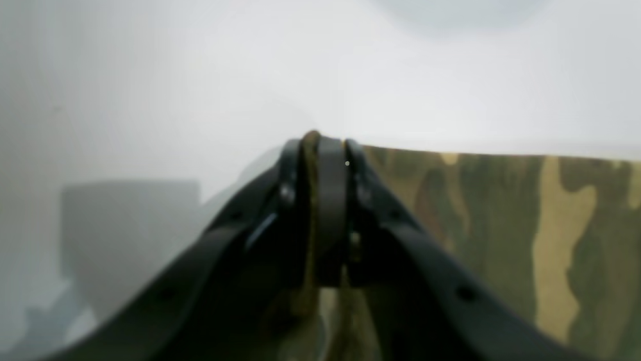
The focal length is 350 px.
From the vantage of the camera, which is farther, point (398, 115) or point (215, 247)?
point (398, 115)

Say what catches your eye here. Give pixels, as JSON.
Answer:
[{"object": "shirt", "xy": [574, 235]}]

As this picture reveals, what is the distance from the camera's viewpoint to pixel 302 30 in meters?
0.12

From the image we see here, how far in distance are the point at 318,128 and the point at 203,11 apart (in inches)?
2.18

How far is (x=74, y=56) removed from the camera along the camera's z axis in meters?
0.12

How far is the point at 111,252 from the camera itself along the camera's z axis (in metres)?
0.11

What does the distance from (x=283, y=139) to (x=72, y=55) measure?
76 mm

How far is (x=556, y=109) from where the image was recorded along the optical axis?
0.385 feet

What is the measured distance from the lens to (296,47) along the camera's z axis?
11.7 cm

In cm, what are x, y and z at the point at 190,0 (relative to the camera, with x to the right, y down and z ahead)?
(-4.4, -6.1, 11.7)

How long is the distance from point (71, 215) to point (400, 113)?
0.11m

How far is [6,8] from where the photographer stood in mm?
116

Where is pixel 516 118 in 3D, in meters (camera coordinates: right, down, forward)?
(0.066, -0.021, 0.117)

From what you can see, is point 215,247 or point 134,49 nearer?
point 215,247

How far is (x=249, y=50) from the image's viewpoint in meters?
0.12

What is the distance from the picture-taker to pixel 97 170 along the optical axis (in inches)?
4.43

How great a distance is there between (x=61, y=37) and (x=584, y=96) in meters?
0.18
